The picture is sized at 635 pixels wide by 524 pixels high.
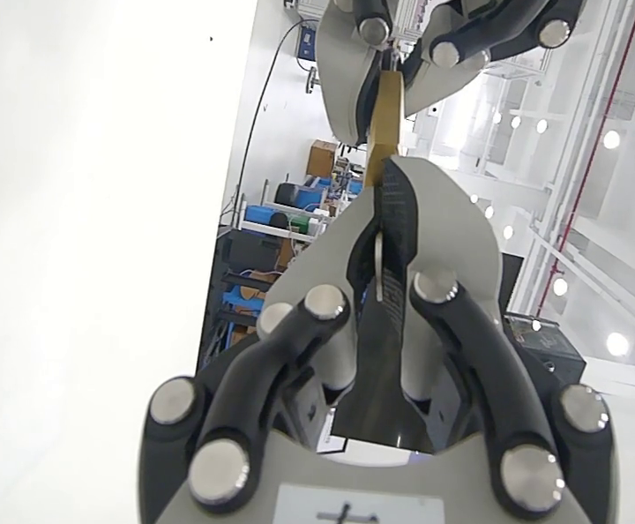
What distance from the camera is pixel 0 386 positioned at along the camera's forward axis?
8.45 inches

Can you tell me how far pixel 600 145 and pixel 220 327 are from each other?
22.629 ft

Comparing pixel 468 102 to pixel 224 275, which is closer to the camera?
pixel 224 275

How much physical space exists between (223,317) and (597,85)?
7.161 meters

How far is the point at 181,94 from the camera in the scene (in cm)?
29.7

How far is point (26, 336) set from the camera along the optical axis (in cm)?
22.2

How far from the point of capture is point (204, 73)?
0.322 meters

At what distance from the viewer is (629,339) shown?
528.9cm

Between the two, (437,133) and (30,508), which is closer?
(30,508)

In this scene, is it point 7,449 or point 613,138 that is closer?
point 7,449

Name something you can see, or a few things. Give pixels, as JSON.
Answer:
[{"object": "thin metal key", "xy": [377, 265]}]

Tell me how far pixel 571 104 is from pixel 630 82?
938mm

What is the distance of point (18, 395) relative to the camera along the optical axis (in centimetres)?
22.9

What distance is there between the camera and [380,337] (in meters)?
2.487

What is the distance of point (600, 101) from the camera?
246.59 inches

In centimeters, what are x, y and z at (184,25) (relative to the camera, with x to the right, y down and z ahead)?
(-9.0, -15.8, 26.6)

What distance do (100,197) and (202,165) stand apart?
5.84 inches

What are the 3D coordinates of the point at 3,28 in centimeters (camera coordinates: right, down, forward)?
(-11.8, -8.5, 14.8)
